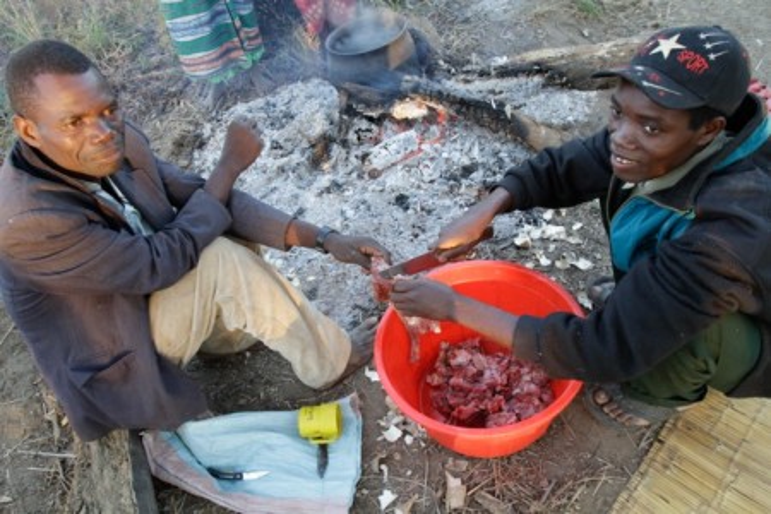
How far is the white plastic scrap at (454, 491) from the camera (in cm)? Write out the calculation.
Endpoints: (449, 472), (449, 511)
Real size ≈ 14.7 cm
Size in the image = 511 - 472 = 39 px
Focal length ≈ 630 px
Depth = focal length · real size / size in the image = 630 · 14.7 / 39 = 237.5 cm
